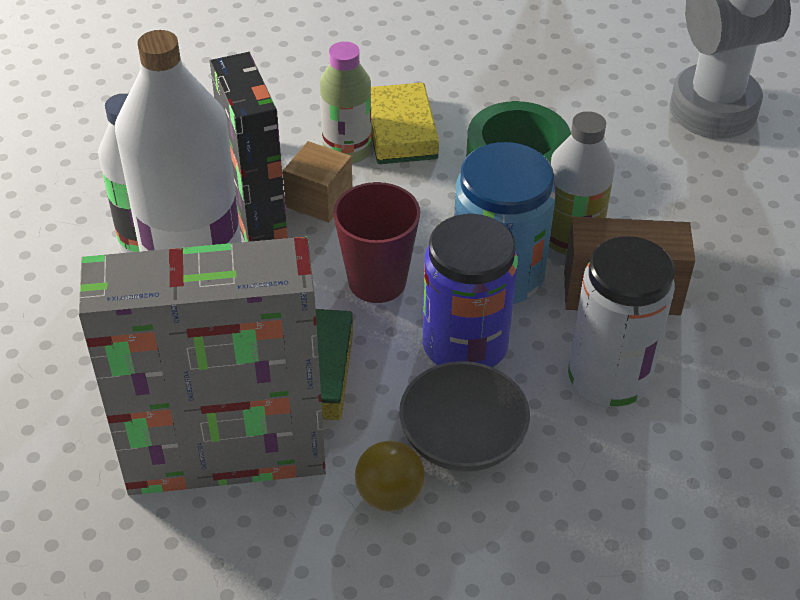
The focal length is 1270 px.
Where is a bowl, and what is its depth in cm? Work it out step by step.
Location: (464, 416)
Edge pixels: (399, 409), (528, 423)
Size in pixels = sqrt((528 - 399)^2 + (423 - 409)^2) = 130 px
Actual size ≈ 10.9 cm
Depth = focal length * actual size / size in pixels = 1270 * 10.9 / 130 = 106.5 cm
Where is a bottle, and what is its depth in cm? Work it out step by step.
Location: (580, 179)
Edge pixels: (556, 187), (610, 189)
Size in pixels = sqrt((610 - 556)^2 + (189 - 187)^2) = 54 px
Actual size ≈ 4.9 cm
Depth = focal length * actual size / size in pixels = 1270 * 4.9 / 54 = 115.2 cm
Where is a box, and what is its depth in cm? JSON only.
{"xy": [252, 146], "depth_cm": 113.2}
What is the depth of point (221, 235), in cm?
105.7
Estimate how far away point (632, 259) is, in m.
1.026
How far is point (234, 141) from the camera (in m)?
1.139
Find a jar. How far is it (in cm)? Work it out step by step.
Location: (621, 320)
Edge pixels: (577, 312), (663, 330)
Size in pixels = sqrt((663 - 577)^2 + (330 - 312)^2) = 88 px
Actual size ≈ 7.2 cm
Depth = focal length * actual size / size in pixels = 1270 * 7.2 / 88 = 103.9 cm
